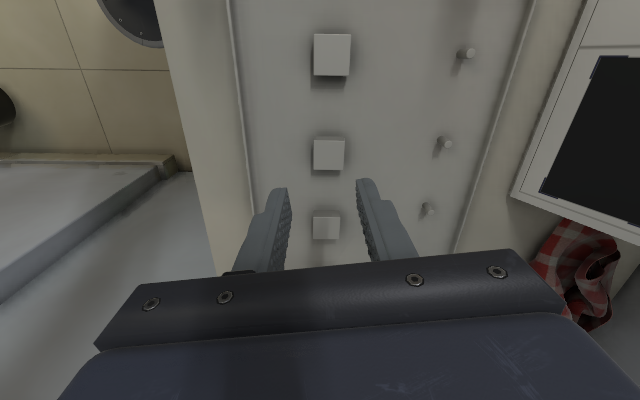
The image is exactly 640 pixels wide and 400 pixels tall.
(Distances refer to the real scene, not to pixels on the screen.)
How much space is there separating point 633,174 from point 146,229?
37.21 inches

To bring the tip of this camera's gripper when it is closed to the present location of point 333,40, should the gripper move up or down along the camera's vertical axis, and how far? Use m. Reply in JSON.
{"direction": "up", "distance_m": 0.125}

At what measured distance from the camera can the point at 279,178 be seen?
28.4cm

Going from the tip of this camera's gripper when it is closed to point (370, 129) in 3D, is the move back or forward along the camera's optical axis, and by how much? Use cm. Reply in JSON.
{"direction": "forward", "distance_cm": 9.6}

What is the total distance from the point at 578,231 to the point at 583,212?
0.091 metres

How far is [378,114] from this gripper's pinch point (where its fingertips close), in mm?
131

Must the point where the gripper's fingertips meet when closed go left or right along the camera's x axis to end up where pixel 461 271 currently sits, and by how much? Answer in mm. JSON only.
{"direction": "right", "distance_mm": 35}

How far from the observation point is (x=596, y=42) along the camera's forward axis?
0.211m

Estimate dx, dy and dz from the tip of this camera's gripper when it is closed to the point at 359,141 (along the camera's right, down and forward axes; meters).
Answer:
(0.038, -0.057, 0.101)

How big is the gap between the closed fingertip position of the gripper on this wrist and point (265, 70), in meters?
0.143

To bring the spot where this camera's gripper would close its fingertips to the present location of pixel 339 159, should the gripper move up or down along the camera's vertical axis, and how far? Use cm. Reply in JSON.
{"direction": "up", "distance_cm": 3.8}

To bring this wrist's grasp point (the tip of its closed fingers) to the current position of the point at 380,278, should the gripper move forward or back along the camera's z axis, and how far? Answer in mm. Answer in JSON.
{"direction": "back", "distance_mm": 93}

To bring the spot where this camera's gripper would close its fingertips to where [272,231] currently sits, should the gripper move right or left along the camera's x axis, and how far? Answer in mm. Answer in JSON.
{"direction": "left", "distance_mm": 23}

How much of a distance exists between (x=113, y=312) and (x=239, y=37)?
22.68 inches

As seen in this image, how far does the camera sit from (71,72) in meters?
0.978

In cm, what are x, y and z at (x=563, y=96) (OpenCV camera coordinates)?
(21.7, -9.2, 23.6)

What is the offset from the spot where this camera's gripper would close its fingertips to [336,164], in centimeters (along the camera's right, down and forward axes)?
(1.4, -3.3, 9.6)

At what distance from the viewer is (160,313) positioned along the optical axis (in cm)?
6.9

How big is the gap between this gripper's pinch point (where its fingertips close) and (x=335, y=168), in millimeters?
103

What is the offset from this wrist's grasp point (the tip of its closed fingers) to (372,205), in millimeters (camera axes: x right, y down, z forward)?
(23, 4, -37)
